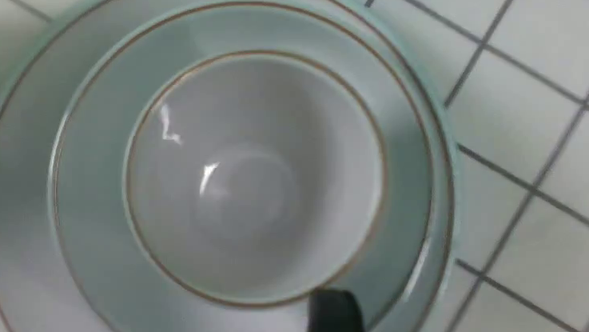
(1) So how far away from us is point (x=515, y=317) in this picture, in cm?
Solution: 28.7 cm
(2) Find the distance between point (x=372, y=169) and the camera. In cm, please.
Solution: 26.6 cm
(3) Where in the image do you see the cup, and how far from the camera (in cm)? It may not be in the frame, in which case answer "missing".
Solution: (x=251, y=182), 26.8 cm
